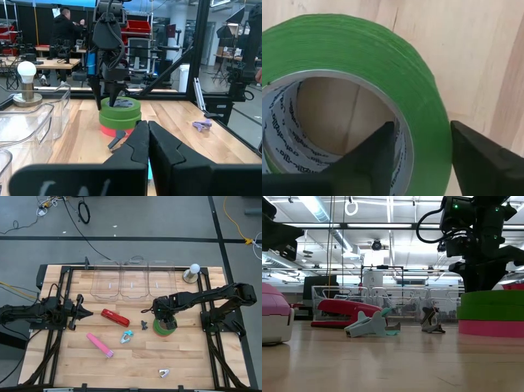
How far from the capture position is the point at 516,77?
0.169 metres

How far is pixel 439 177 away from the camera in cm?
9.8

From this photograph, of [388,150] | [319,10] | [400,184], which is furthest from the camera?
[319,10]

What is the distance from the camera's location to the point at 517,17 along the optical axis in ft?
0.528

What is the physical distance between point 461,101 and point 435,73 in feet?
0.103

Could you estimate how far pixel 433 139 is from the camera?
0.095m

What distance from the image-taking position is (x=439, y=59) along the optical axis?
0.164 metres

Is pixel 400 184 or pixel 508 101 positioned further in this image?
pixel 508 101

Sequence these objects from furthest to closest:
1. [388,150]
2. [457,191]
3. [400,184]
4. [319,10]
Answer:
[457,191], [319,10], [400,184], [388,150]

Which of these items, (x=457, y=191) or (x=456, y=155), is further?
(x=457, y=191)

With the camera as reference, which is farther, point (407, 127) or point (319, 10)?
point (319, 10)

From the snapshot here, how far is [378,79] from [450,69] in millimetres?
93

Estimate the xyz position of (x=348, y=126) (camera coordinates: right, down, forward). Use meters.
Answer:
(-0.035, 0.022, 0.169)

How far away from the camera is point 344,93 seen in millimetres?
165

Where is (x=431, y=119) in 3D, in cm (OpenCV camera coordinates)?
(1.8, 0.9, 9.4)

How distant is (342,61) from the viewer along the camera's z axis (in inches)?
3.44

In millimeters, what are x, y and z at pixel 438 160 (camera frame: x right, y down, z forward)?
(21, 29, 97)

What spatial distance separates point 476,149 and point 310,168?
106mm

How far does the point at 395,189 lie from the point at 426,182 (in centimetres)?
1.6

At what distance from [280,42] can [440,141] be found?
79mm

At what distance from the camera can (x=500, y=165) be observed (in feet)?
0.202

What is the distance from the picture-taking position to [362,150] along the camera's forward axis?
71mm
